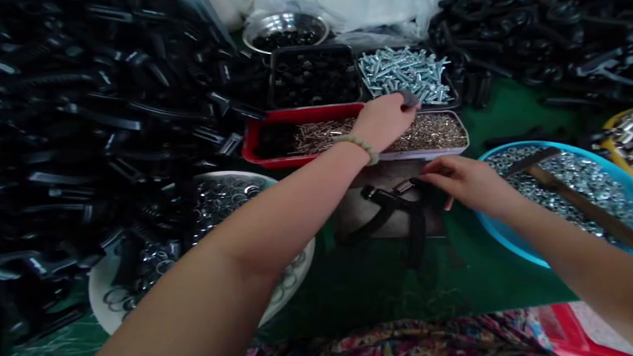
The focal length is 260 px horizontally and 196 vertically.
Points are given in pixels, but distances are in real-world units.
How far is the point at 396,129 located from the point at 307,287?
0.288 m

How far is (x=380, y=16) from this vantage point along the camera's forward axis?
0.474m

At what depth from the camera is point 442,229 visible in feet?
1.154

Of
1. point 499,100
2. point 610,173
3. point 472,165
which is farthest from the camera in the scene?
point 499,100

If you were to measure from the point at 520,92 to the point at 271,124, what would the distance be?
1.598 feet

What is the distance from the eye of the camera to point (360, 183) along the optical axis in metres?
0.402

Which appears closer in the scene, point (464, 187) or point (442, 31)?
point (464, 187)

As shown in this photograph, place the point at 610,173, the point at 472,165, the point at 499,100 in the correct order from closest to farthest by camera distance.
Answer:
the point at 472,165, the point at 610,173, the point at 499,100

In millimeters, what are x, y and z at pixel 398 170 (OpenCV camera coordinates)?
(131, -16, 398)

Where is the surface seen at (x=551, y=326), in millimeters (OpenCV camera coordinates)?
(853, 716, 905)

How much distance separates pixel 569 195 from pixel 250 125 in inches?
19.16

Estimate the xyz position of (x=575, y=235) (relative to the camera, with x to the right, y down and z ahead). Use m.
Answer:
(0.263, 0.079, 0.236)

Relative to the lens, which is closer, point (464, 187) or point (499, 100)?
point (464, 187)

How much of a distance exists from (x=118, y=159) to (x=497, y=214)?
1.561 ft

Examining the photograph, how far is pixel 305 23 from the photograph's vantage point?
0.544 metres

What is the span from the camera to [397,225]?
0.365m

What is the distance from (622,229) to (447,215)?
21.2 cm

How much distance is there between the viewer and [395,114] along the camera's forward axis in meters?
0.308

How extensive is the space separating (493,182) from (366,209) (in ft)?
0.566

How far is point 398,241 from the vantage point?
1.176 ft

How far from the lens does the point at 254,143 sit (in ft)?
1.375

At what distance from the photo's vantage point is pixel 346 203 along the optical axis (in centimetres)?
38.0

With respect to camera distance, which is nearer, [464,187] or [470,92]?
[464,187]
